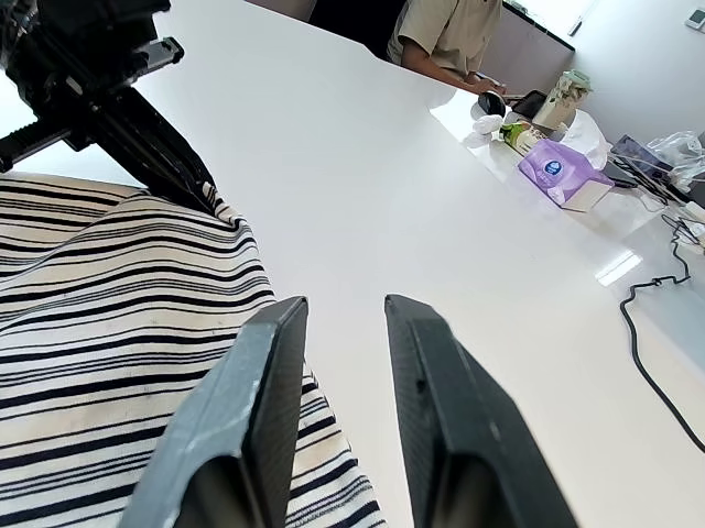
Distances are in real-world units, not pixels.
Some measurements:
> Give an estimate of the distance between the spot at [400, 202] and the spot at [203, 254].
9.2 in.
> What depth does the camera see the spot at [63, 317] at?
6.5 in.
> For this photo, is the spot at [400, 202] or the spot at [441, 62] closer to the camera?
The spot at [400, 202].
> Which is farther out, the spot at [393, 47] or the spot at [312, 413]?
The spot at [393, 47].
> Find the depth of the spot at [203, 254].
8.7 in.
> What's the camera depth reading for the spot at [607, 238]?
23.0 in.
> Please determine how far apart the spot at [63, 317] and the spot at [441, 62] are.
52.4 in.
